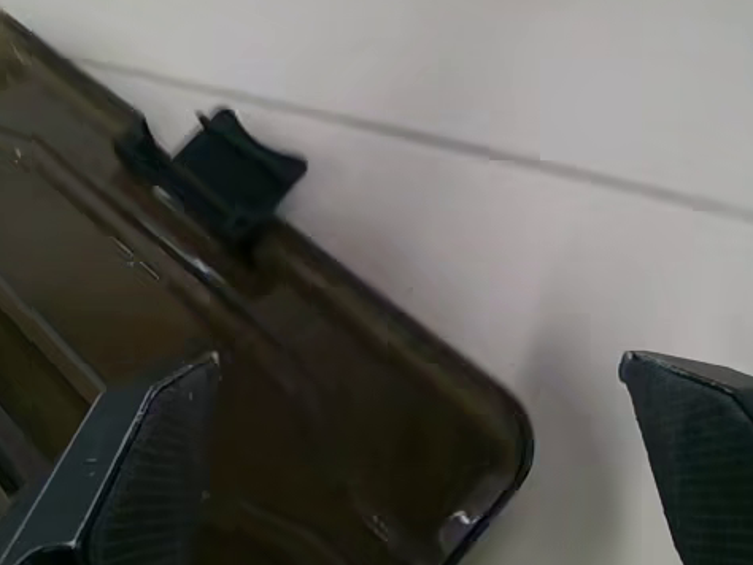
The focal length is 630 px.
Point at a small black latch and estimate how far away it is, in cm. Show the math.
Location: (229, 180)
Endpoints: (179, 200), (238, 123)
Apparent span = √((238 - 179)² + (200 - 123)²) = 97 px
Physical span ≈ 2.6 cm
Distance = focal length · physical span / apparent span = 630 · 2.6 / 97 = 16.9 cm
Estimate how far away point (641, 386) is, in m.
0.096
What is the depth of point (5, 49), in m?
0.197
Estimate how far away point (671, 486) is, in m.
0.088
